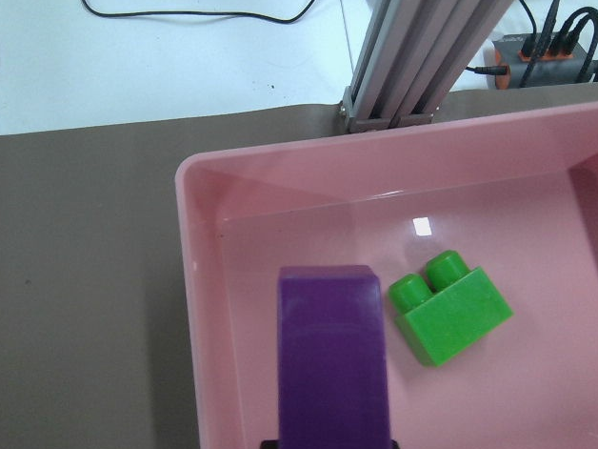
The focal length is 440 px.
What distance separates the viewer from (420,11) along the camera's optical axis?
225mm

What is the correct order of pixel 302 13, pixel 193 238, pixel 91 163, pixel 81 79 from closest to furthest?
pixel 193 238 → pixel 91 163 → pixel 81 79 → pixel 302 13

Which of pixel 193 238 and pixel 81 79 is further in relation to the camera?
pixel 81 79

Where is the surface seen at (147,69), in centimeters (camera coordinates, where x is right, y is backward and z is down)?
(-16.5, -48.2, -16.9)

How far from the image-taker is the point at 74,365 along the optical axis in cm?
30.4

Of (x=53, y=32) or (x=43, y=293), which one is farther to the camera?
(x=53, y=32)

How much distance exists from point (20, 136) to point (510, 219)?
1.264 ft

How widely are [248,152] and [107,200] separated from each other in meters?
0.152

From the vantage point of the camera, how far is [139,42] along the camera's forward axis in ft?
1.606

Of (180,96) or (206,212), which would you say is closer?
(206,212)

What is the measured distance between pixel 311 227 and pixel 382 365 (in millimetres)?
221

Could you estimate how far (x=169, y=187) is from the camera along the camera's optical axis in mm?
338

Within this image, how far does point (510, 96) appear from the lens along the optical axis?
371mm

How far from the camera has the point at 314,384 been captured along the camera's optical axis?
0.115 meters

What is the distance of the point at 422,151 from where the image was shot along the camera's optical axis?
272 millimetres

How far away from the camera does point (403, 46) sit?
0.251 m

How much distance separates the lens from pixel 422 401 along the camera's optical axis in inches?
12.08

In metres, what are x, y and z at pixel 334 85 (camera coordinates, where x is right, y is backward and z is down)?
(0.039, -0.488, -0.153)

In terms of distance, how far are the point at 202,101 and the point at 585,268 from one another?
0.387m

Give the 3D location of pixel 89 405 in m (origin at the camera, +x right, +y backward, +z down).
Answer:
(-0.141, -0.298, 0.122)

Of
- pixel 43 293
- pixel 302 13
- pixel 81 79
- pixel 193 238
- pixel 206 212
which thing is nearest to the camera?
pixel 193 238

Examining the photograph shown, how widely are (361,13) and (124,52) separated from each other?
270 millimetres

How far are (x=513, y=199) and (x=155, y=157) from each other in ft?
0.922
